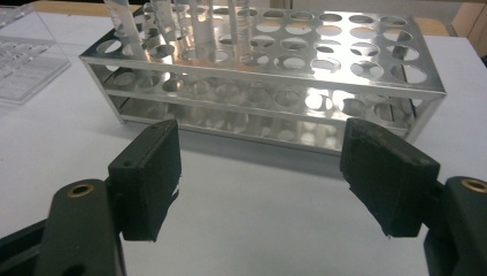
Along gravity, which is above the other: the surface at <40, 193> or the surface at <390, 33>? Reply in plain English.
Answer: The surface at <390, 33> is higher.
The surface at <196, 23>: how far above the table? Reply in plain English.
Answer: It's 7.7 centimeters up.
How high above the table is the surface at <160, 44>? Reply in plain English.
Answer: It's 7.5 centimeters up.
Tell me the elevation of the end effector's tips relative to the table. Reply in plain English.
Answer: I'd estimate 7.7 centimeters.
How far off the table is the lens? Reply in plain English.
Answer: It's 16.6 centimeters up.
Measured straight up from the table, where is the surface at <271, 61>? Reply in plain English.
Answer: It's 7.6 centimeters up.
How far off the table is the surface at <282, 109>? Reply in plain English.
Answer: It's 4.8 centimeters up.
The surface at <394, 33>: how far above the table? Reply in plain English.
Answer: Its height is 7.4 centimeters.
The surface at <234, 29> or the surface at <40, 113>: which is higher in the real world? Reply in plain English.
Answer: It's the surface at <234, 29>.
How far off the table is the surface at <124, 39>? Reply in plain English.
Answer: It's 7.5 centimeters up.
